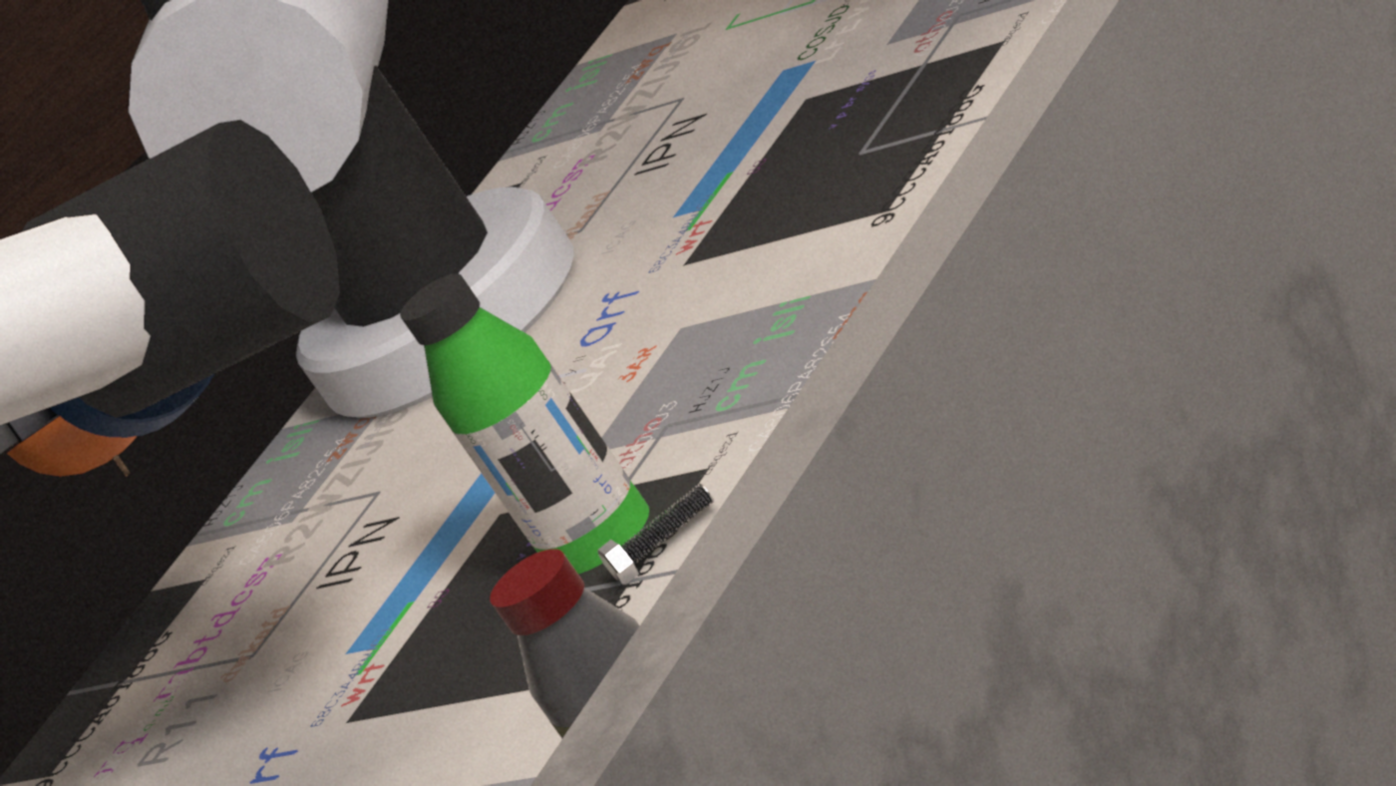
Between the spot at pixel (413, 126) and the bolt near (652, 535), which is nearer the lens? -> The bolt near (652, 535)
The spot at pixel (193, 191) closer than the spot at pixel (176, 135)? Return a boolean. -> True
Estimate the camera's range to the spot at pixel (205, 192). -> 1.52 m
